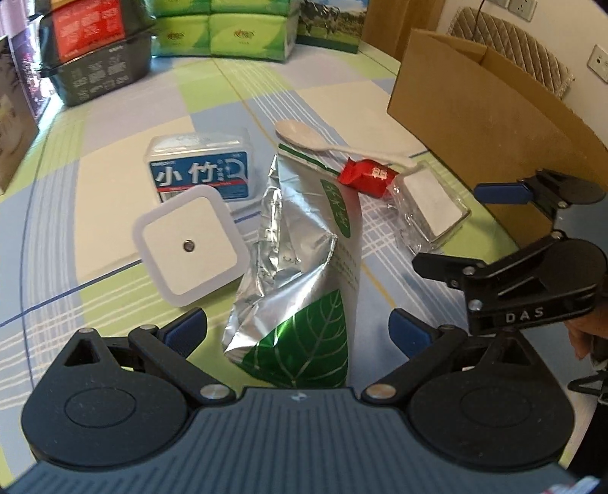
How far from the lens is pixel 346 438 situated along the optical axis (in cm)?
4.5

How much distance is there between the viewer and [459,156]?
273mm

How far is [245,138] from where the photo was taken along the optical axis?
0.20 m

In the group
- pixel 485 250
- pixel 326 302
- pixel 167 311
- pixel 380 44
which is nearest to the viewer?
pixel 326 302

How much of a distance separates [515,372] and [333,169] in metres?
0.23

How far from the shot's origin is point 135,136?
27.3cm

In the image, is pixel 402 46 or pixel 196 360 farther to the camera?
pixel 402 46

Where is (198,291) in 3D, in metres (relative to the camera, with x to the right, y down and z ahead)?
(-0.063, 0.031, 0.168)

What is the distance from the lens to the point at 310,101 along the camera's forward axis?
1.110 ft

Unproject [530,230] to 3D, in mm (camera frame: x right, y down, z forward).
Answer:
(240, -12, 222)

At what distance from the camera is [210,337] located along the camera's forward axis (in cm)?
17.4

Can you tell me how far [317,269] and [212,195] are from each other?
0.08 metres

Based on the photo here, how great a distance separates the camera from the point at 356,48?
45.4cm

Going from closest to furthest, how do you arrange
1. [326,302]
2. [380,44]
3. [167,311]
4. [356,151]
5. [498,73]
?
[326,302] < [167,311] < [356,151] < [498,73] < [380,44]

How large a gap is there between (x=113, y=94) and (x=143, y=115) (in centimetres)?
11.6

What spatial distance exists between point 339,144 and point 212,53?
306 millimetres

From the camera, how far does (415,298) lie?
20.3 centimetres

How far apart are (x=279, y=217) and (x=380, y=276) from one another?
0.294 ft

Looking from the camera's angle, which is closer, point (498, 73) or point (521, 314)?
point (521, 314)

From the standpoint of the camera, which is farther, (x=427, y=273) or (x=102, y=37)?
(x=102, y=37)

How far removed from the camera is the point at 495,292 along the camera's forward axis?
116 millimetres

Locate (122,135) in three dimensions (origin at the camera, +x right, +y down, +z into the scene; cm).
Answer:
(-21.1, -12.8, 27.4)

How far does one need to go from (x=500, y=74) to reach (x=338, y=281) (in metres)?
0.45
